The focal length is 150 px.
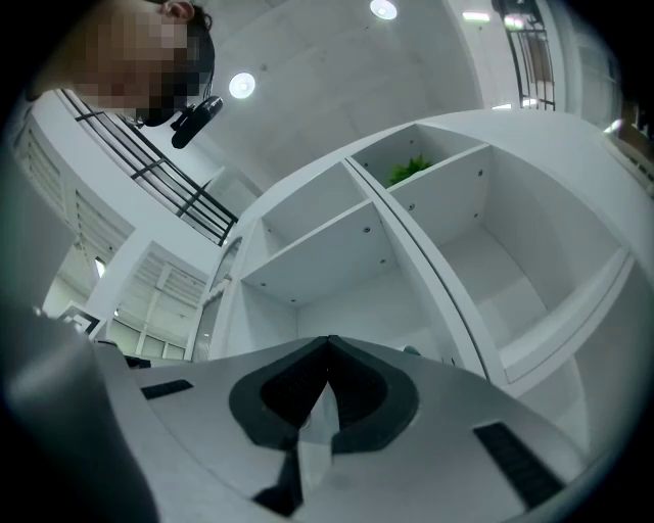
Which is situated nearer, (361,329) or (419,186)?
(419,186)

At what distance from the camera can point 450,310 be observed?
11.9 cm

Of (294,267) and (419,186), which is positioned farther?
(294,267)

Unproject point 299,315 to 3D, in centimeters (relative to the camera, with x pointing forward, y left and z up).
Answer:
(51.6, 9.5, -19.1)

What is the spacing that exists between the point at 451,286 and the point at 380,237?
0.719 feet

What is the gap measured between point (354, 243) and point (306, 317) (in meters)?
0.307

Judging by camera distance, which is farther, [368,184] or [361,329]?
[361,329]

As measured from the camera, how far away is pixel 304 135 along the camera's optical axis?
2.669m

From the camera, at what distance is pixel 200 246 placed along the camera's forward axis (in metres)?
1.528

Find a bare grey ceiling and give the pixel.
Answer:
(306,61)

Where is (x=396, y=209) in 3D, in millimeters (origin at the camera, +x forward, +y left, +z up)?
(222, -109, 79)

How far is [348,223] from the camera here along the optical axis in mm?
300

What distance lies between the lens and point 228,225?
2.177 meters

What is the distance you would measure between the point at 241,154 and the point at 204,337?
12.232ft

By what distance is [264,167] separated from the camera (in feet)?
10.773

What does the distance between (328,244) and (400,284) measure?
223mm

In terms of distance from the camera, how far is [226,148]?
7.699 ft

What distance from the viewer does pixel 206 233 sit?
6.710 ft
